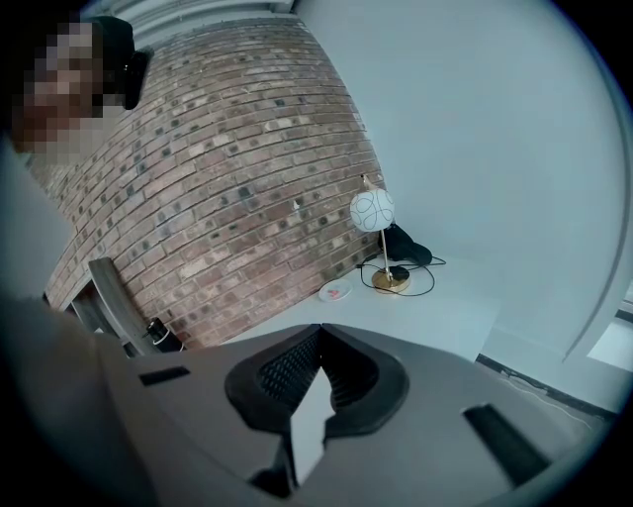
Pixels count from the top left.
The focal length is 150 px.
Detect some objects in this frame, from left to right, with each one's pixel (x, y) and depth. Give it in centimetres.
- small white dish: [334, 290]; 64.4 cm
- table lamp: [372, 210]; 37.3 cm

